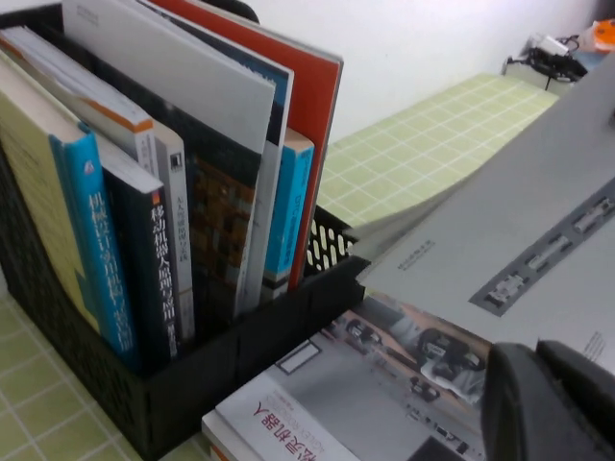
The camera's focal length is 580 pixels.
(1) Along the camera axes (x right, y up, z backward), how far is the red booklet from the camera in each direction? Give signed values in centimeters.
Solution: (0.6, 10.8, -37.8)
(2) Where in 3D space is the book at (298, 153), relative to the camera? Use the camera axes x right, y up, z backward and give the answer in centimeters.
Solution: (-0.7, 5.4, -38.6)
